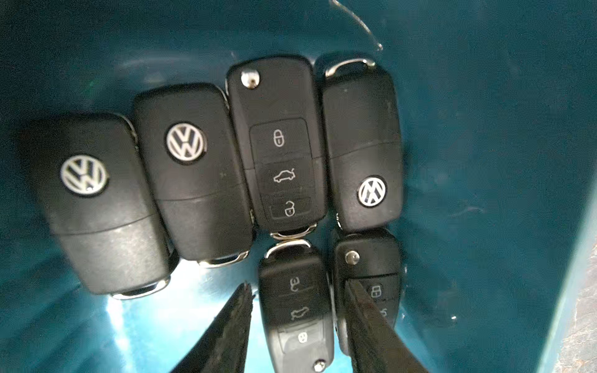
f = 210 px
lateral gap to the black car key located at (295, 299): 1 millimeter to the left
